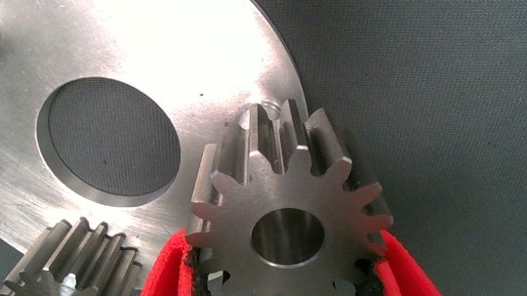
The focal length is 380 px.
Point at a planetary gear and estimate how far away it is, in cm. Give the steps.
Location: (282, 220)
Endpoints: (223, 135), (334, 285)
Size in pixels = √((334 − 223)² + (285 − 135)²) = 187 px
True size ≈ 4.0 cm
Distance = focal length × true size ÷ size in pixels = 380 × 4.0 ÷ 187 = 8.1 cm
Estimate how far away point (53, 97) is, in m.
0.13
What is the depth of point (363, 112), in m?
0.12
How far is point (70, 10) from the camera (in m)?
0.11
